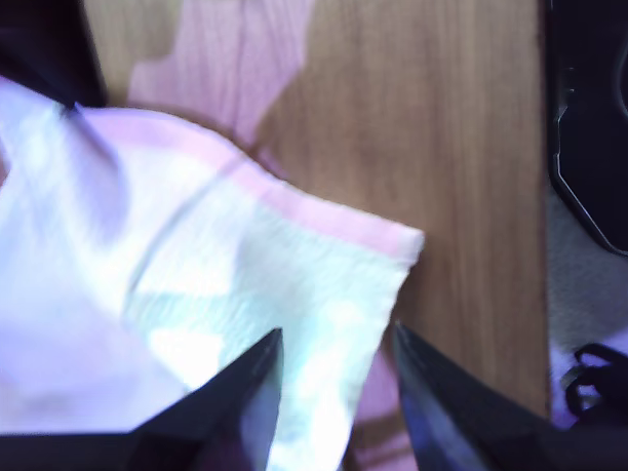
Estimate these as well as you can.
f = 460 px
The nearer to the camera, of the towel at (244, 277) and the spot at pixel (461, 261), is the spot at pixel (461, 261).
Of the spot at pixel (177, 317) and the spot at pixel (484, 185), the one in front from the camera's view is the spot at pixel (484, 185).
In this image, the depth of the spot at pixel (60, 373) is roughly eleven inches.
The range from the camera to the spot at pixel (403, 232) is six inches.
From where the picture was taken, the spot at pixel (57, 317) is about ten inches away.
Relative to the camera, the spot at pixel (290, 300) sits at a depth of seven inches.
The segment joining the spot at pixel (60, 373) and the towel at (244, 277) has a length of six inches.
